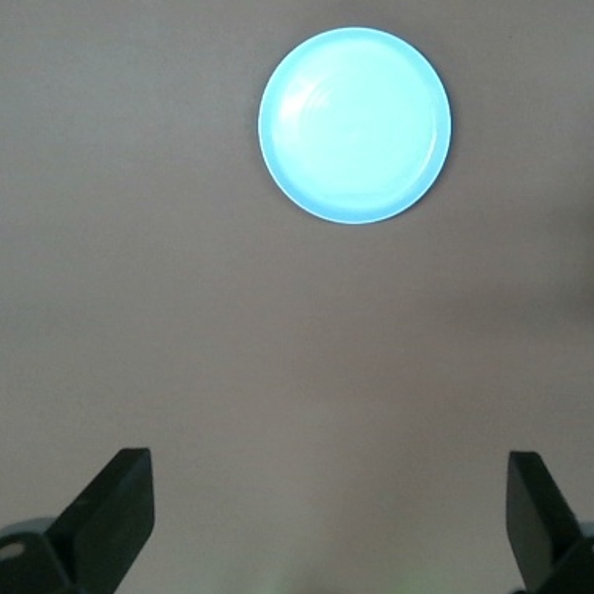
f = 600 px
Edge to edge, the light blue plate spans 0.18 m.
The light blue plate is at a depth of 0.59 m.
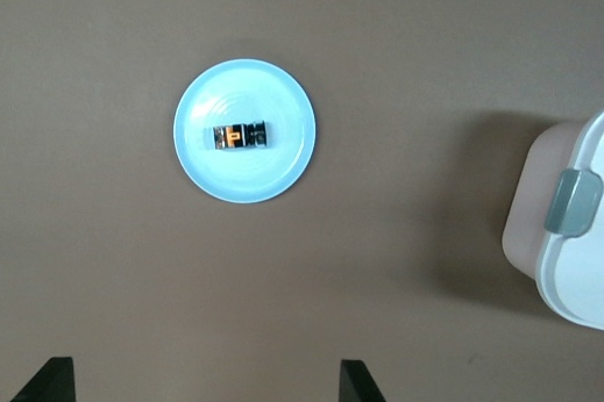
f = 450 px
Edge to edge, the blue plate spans 0.18 m.
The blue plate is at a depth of 0.59 m.
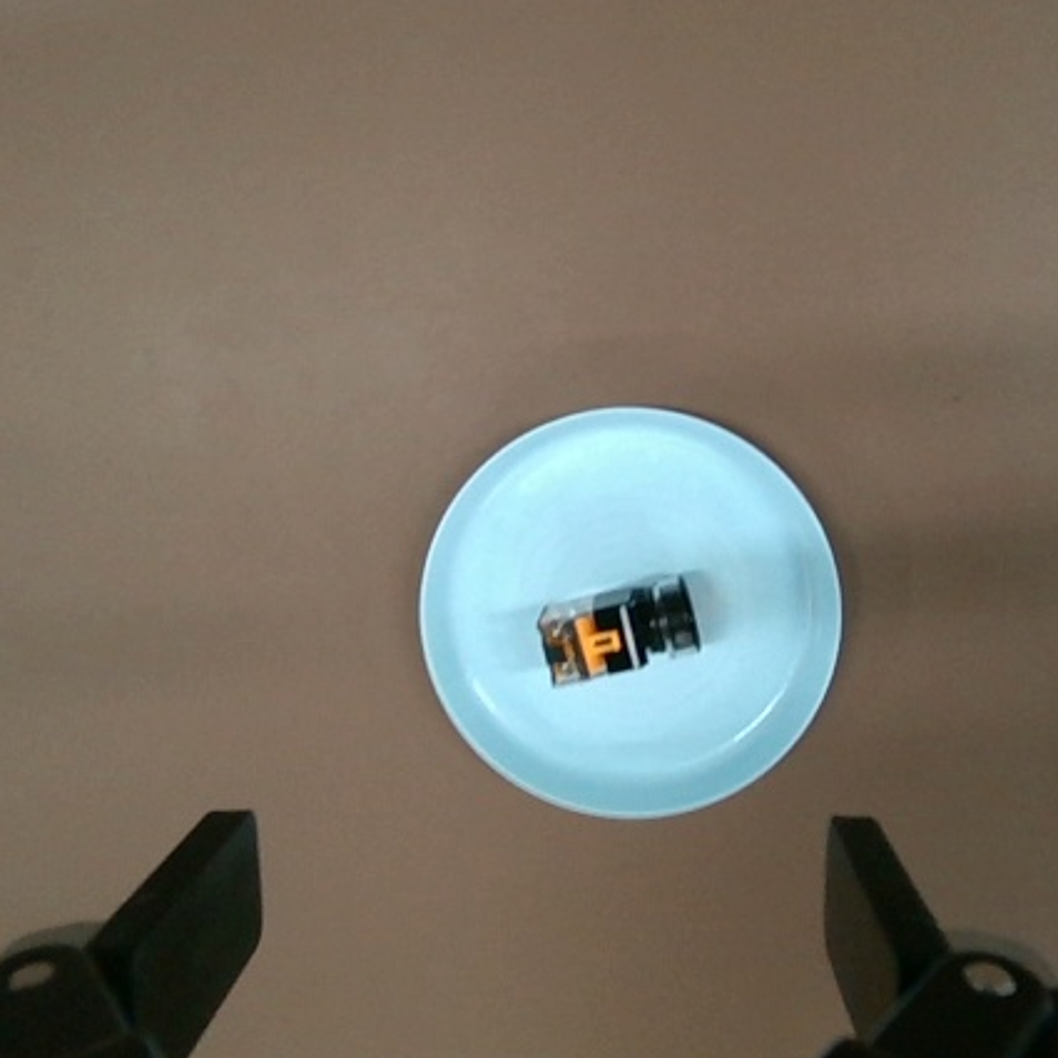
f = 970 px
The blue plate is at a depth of 0.43 m.
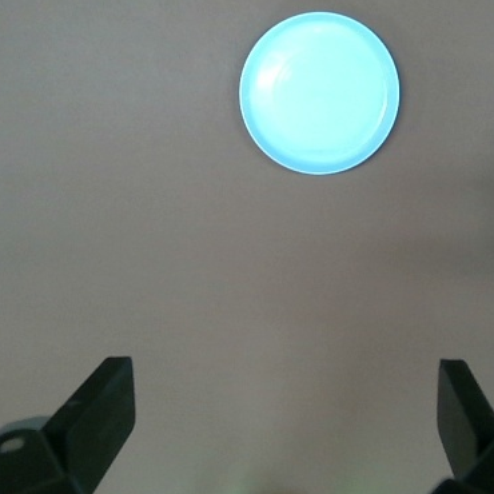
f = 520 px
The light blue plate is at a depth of 0.61 m.
